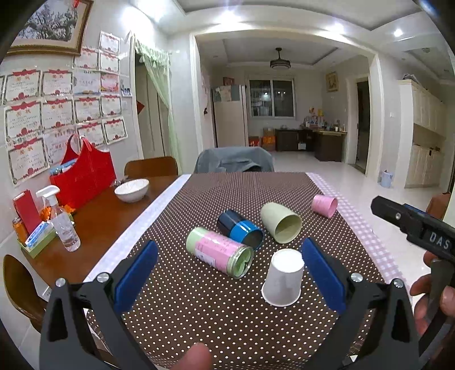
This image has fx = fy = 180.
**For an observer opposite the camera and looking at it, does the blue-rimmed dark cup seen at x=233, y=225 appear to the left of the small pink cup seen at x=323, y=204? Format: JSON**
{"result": "no"}

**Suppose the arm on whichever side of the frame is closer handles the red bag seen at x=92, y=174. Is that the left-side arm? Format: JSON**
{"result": "yes"}

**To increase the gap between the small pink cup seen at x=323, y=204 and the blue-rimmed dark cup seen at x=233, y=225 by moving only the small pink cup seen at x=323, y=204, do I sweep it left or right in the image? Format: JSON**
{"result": "right"}

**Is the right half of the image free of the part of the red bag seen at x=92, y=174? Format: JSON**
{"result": "yes"}

